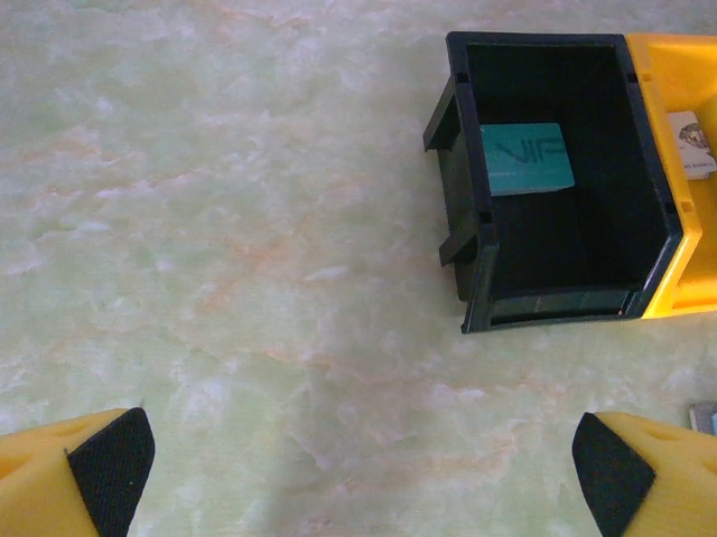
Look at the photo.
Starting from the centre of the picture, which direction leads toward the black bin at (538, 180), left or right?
right
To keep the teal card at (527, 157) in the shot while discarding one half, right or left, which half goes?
left
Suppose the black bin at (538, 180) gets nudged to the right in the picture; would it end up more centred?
no
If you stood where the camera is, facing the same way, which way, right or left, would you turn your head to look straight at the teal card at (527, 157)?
right
